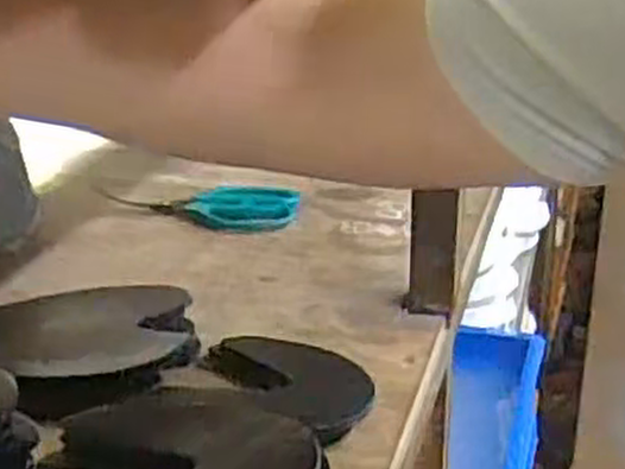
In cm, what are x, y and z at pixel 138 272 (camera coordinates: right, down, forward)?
(-11.8, 2.7, 67.4)

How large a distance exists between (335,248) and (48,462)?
0.350 metres

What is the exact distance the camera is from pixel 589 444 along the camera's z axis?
2.011 meters

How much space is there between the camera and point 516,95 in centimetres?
31.0

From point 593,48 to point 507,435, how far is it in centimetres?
69.5

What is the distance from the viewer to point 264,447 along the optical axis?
0.367 meters

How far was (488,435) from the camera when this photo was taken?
0.928 m

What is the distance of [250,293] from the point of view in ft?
2.113

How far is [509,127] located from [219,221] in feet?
1.434

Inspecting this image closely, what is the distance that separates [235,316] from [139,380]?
104 millimetres

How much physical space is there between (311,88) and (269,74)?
0.056 ft

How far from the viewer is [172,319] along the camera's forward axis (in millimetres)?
569

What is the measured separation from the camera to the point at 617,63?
0.275m

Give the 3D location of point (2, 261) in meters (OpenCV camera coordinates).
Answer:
(-0.213, 0.021, 0.691)

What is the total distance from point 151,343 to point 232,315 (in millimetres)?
81

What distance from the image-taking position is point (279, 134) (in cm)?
39.0

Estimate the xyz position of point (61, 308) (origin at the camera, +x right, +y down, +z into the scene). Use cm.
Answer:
(-14.7, 4.5, 58.1)

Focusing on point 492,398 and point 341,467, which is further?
point 492,398

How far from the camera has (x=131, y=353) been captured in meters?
0.536
